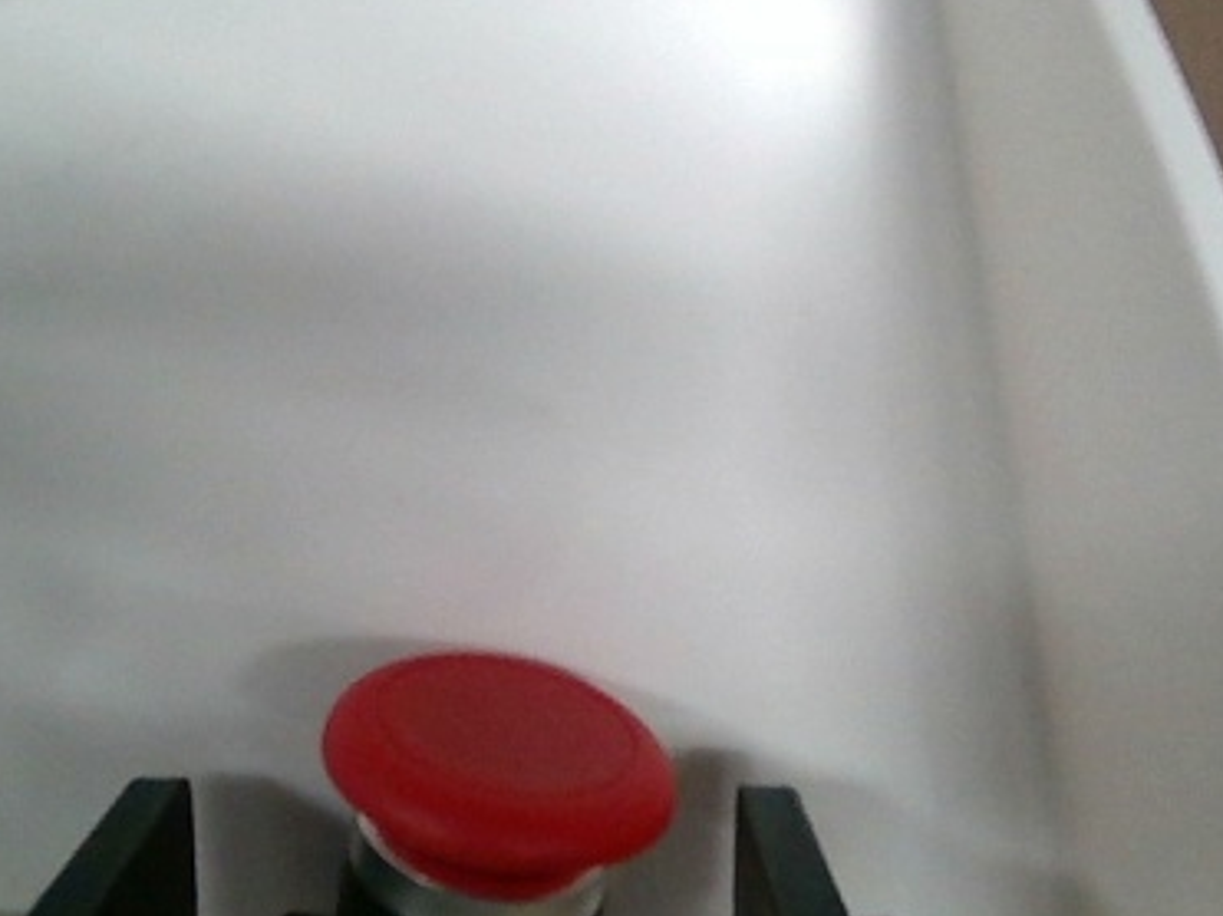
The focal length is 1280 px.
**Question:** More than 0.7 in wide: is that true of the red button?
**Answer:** yep

